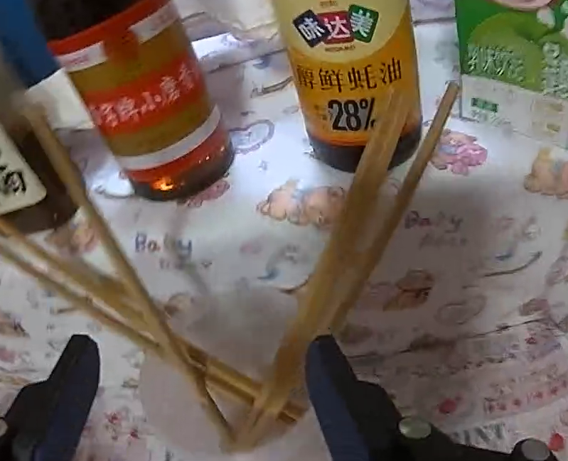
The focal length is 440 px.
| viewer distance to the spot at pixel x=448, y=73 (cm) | 25 |
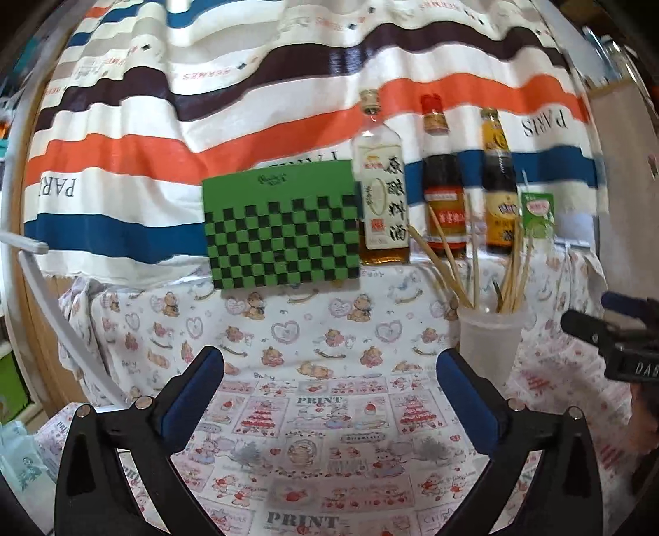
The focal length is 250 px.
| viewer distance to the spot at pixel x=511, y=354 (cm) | 24 |
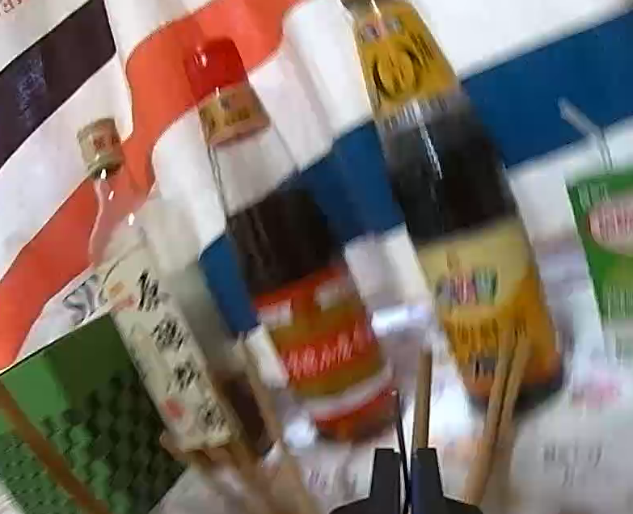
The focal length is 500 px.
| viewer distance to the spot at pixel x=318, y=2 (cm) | 25 |
